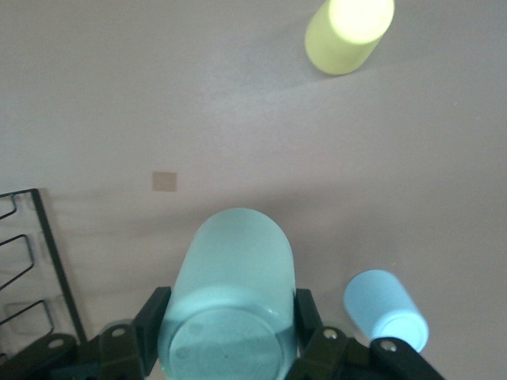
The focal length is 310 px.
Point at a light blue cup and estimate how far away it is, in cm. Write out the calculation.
Position in the image: (386, 309)
Edges: (361, 331), (410, 298)
Span in pixels = sqrt((410 - 361)^2 + (331 - 298)^2) = 59 px
Actual span: about 6.4 cm
Distance = focal length * actual span / span in pixels = 310 * 6.4 / 59 = 33.6 cm
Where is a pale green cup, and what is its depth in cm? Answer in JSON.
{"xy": [228, 301], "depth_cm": 11.3}
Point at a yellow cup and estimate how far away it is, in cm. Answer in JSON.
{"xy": [349, 33], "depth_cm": 26.6}
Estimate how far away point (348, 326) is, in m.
0.391
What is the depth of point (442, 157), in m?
0.361
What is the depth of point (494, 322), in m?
0.391
